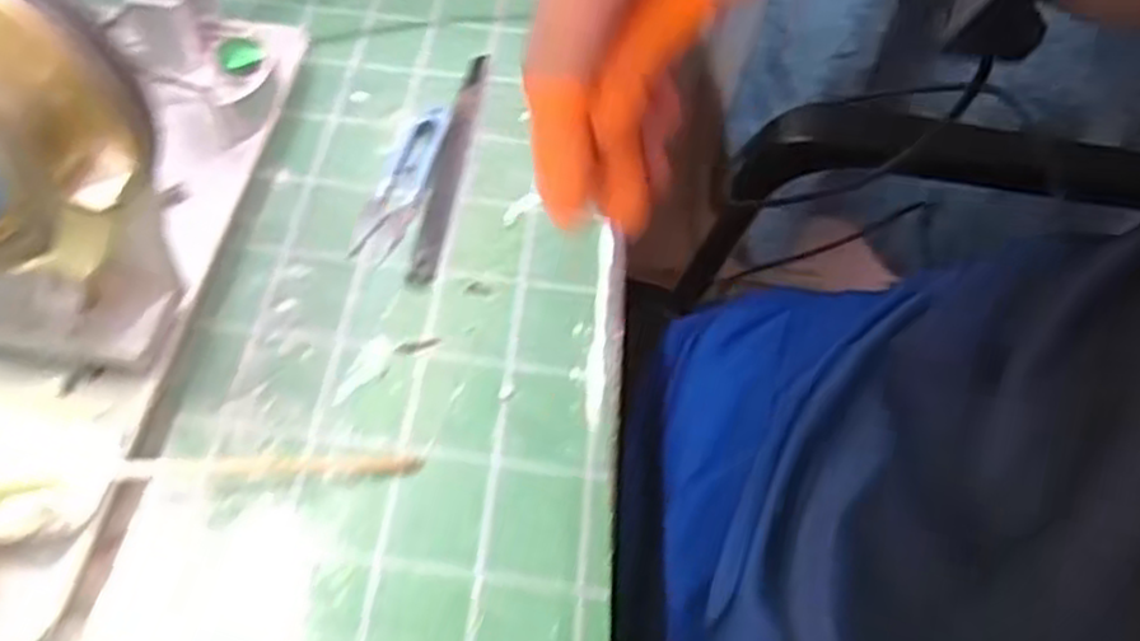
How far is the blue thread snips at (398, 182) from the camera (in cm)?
45.0
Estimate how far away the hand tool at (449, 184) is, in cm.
46.1
